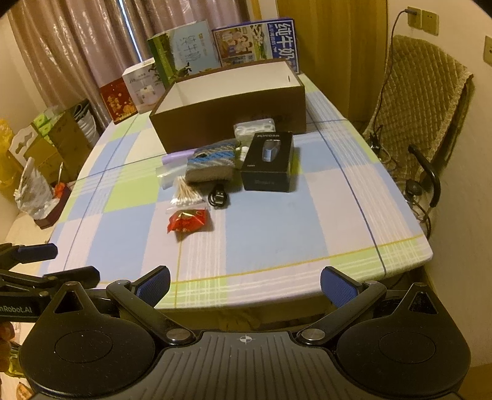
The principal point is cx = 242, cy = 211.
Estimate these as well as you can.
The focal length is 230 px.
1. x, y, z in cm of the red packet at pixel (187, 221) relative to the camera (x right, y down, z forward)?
(-9.4, 1.4, 36.7)
